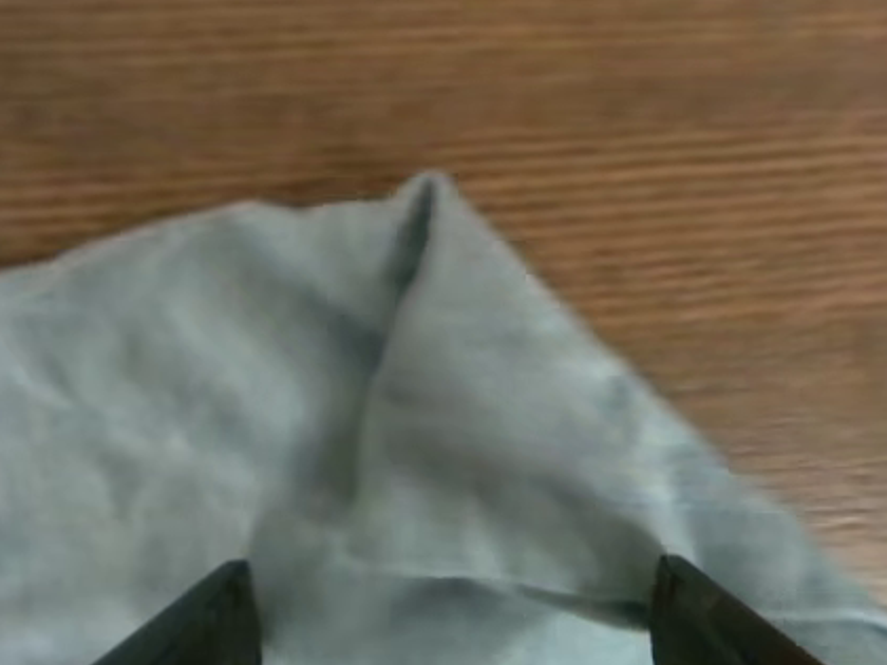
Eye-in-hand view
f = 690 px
1. How far is it, along the gripper's heading, from the fingertips to the pale blue-green soft cloth T-shirt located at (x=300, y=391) (inches)? Answer in a sentence.
The gripper's remaining advance to be level with the pale blue-green soft cloth T-shirt is 0.7 inches.
2. Homework: in the wrist camera image, how far above or below the gripper axis is the pale blue-green soft cloth T-shirt (inches)? Answer in a sentence.
The gripper's vertical error to the pale blue-green soft cloth T-shirt, expressed in its own frame, is 0.9 inches up.
